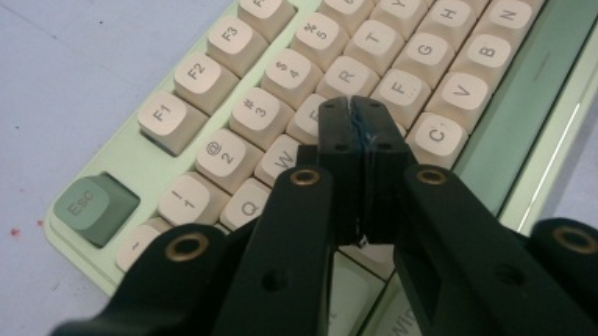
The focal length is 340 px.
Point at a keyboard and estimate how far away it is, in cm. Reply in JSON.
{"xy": [476, 42], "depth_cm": 12.1}
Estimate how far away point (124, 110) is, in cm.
16.9
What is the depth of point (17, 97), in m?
0.181
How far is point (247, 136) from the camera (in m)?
0.117
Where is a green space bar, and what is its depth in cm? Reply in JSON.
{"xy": [495, 152], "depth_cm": 10.7}
